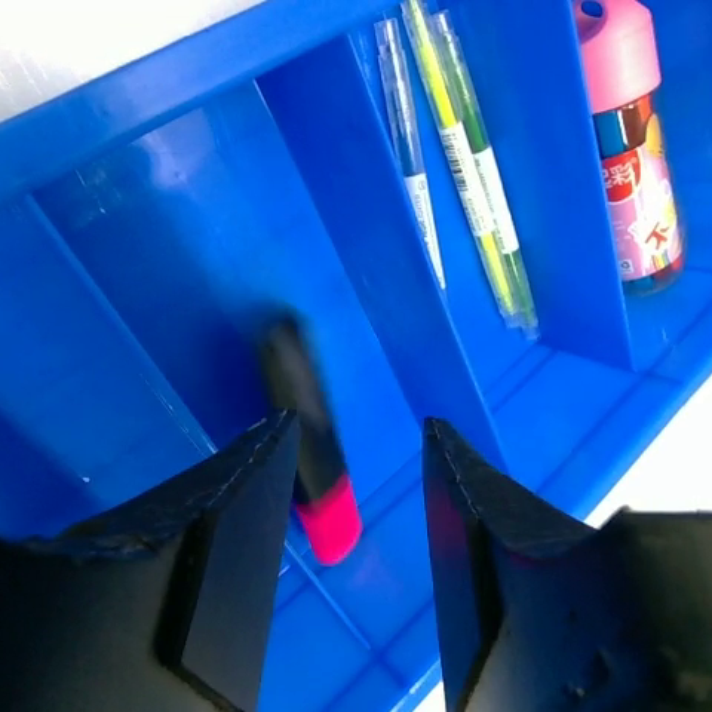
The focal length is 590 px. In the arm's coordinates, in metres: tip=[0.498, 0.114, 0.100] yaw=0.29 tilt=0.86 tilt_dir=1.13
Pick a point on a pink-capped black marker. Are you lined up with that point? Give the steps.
Pink-capped black marker: pixel (325, 503)
Spot straight below the gripper: (230, 360)
Gap right in the picture ≈ 0.023 m
Gap up in the picture ≈ -0.054 m
Picture right, in the arm's axes = (cos(yaw), sin(yaw)) = (cos(0.29), sin(0.29)) = (0.958, 0.286)
Picture up, in the arm's axes = (-sin(yaw), cos(yaw)) = (-0.286, 0.958)
Move = gap right × picture right + gap up × picture up = 0.023 × (0.958, 0.286) + (-0.054) × (-0.286, 0.958) = (0.037, -0.045) m
Goal = tip + move = (0.498, 0.114) + (0.037, -0.045) = (0.535, 0.069) m
Length of the move = √(0.037² + (-0.045)²) = 0.058 m
Lined up (within 0.02 m)? 0.058 ≥ 0.02, so no
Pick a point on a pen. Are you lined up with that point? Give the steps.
Pen: pixel (395, 73)
Spot straight below the gripper: (230, 360)
Gap right in the picture ≈ 0.064 m
Gap up in the picture ≈ 0.100 m
Picture right, in the arm's axes = (cos(yaw), sin(yaw)) = (cos(0.29), sin(0.29)) = (0.958, 0.286)
Picture up, in the arm's axes = (-sin(yaw), cos(yaw)) = (-0.286, 0.958)
Move = gap right × picture right + gap up × picture up = 0.064 × (0.958, 0.286) + 0.100 × (-0.286, 0.958) = (0.033, 0.114) m
Goal = tip + move = (0.498, 0.114) + (0.033, 0.114) = (0.531, 0.228) m
Length of the move = √(0.033² + 0.114²) = 0.119 m
Lined up (within 0.02 m)? 0.119 ≥ 0.02, so no
